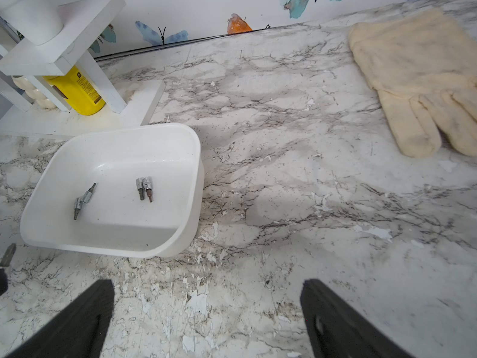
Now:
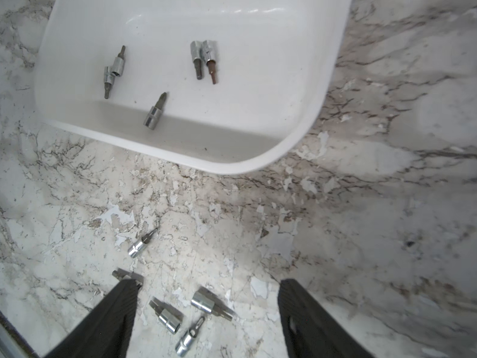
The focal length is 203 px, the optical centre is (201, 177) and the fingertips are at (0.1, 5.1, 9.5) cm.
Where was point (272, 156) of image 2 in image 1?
[174, 238]
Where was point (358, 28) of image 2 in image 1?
[224, 166]
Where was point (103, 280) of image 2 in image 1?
out of view
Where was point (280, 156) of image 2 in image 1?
[184, 239]
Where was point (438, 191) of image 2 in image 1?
[273, 247]
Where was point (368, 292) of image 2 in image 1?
[253, 323]
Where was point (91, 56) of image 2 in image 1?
[66, 191]
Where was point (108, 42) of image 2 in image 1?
[79, 181]
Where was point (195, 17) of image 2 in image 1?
[139, 164]
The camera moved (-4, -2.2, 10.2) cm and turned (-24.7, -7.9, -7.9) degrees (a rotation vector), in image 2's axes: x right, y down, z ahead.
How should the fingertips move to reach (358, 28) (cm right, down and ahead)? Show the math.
In image 1: (224, 166)
Lens distortion: small
Corrected for the turn = (224, 166) rotated by (24.7, 7.9, 7.9) degrees = (266, 75)
Parallax in x = 266 - 358 = -92 px
Pixels from centre = 266 - 201 = 65 px
Depth = (focal length * move right - pixels from centre * move ahead) / parallax = (203 * (-4) - 65 * 10.2) / (-92) = (-812 - 663) / (-92) = -1475 / (-92) = 16.0 cm
Right of the camera ~ 12.4 cm
Down from the camera ~ -10.9 cm
Offset = (right, down, depth) - fingertips = (12.4, -10.9, 16.0) - (0.1, 5.1, 9.5) = (12.3, -16.0, 6.5) cm
Between the fingers? no
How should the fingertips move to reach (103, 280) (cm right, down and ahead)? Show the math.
In image 1: out of view, so can't triangulate
Estimated depth ~ 20.9 cm
Right of the camera ~ -10.2 cm
Down from the camera ~ 10.0 cm
Offset = (right, down, depth) - fingertips = (-10.2, 10.0, 20.9) - (0.1, 5.1, 9.5) = (-10.3, 4.9, 11.4) cm
Between the fingers? no
